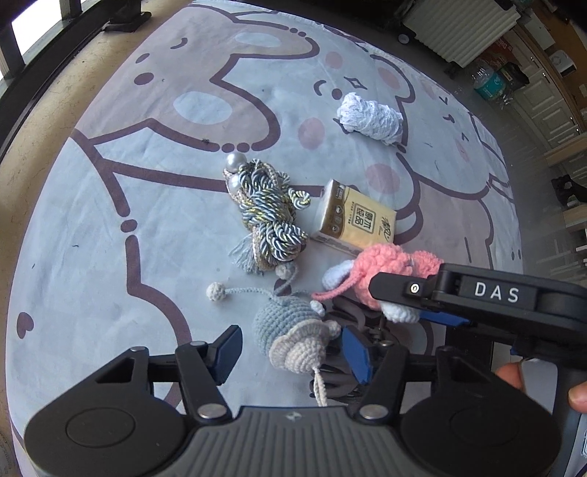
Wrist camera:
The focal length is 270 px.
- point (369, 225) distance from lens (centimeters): 23.5
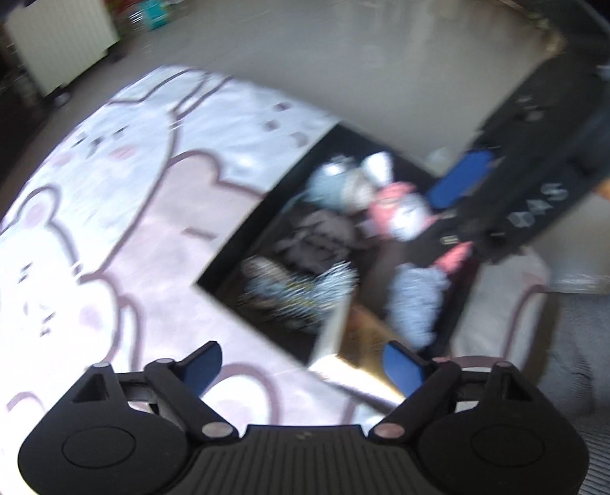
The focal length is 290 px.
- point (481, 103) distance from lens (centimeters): 68.5
